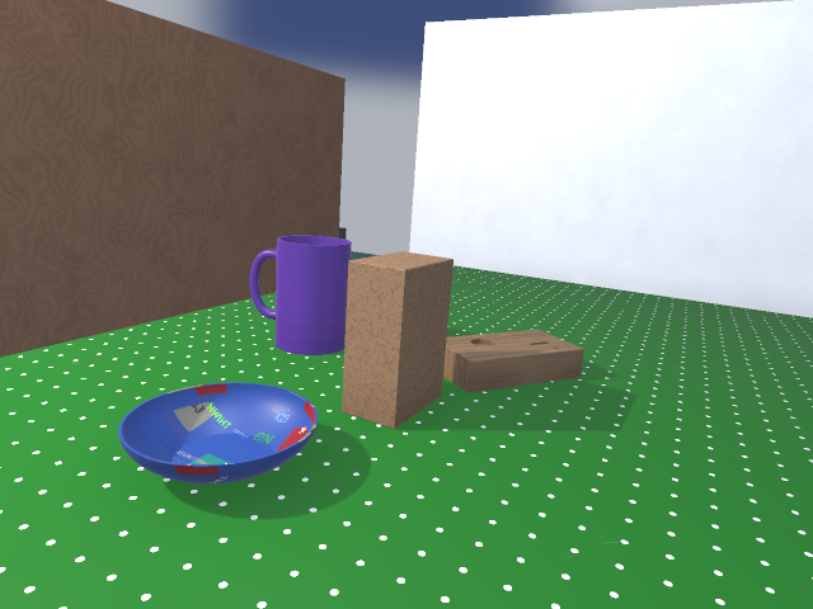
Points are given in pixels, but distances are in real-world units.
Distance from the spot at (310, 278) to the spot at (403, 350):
18.0 centimeters
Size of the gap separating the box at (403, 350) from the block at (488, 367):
2.9 centimeters
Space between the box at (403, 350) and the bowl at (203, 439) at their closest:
4.7 centimeters
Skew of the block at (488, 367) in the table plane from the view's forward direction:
62 deg
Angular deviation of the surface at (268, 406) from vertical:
44 deg
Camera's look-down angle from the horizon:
13 deg
